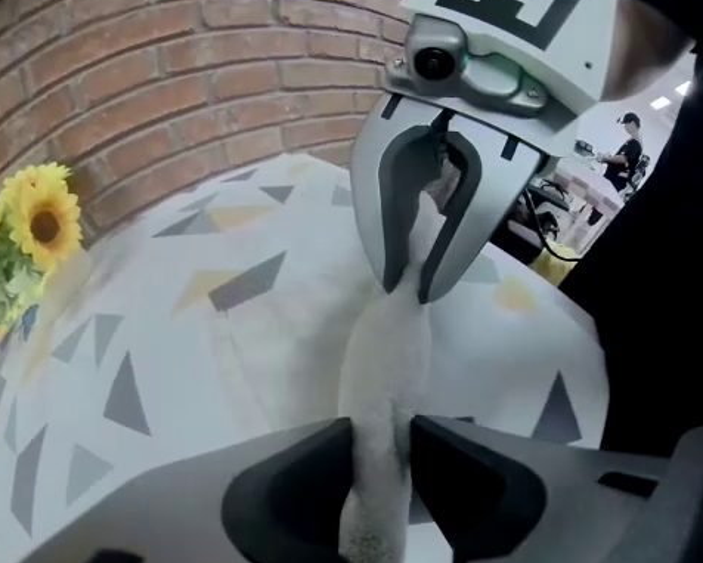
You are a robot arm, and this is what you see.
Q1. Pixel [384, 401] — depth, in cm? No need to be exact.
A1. 9

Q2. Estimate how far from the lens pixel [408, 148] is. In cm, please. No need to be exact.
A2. 11

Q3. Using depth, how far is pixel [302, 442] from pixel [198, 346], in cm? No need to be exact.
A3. 13

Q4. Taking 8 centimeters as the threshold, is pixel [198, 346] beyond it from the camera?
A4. Yes.

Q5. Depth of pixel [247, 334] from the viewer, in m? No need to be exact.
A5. 0.16

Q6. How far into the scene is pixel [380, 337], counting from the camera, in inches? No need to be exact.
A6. 4

